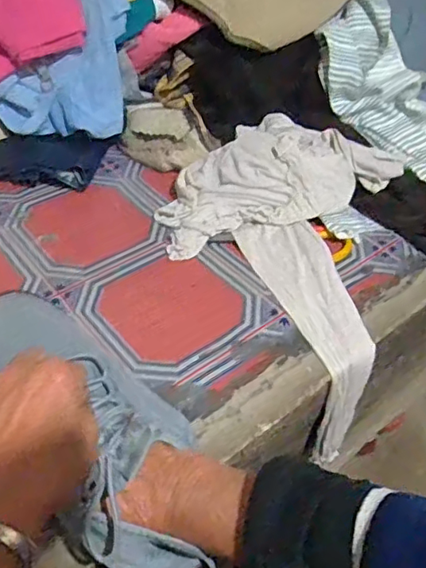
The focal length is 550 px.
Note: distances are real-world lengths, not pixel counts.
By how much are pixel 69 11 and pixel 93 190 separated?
215 millimetres

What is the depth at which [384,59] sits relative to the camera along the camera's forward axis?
0.75 metres

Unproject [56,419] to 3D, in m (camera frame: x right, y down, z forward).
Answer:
(-0.084, 0.073, 0.304)

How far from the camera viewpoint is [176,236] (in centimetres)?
64.0

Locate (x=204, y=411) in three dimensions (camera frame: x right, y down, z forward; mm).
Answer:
(-7, 111, 488)

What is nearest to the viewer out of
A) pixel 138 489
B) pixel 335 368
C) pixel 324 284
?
pixel 138 489

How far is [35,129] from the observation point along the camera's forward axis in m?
0.72

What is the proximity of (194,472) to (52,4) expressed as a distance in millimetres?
566

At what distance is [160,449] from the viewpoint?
401 mm

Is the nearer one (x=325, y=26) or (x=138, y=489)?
(x=138, y=489)

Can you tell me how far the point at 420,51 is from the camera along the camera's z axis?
2.744 ft

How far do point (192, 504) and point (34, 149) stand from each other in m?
0.55

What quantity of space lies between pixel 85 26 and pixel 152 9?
95 millimetres

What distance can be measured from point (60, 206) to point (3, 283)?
0.14 metres

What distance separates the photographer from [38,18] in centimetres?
65.7

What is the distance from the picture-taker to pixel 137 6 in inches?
27.36

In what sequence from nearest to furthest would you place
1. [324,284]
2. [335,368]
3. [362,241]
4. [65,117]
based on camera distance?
[335,368]
[324,284]
[362,241]
[65,117]

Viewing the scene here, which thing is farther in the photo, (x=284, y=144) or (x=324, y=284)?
(x=284, y=144)

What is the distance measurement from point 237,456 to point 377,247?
0.31 metres

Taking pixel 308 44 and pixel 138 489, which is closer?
pixel 138 489

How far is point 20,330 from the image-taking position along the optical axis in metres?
0.43

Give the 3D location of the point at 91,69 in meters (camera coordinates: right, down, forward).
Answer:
(-0.151, -0.267, 0.683)

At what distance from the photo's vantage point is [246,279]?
1.974 ft
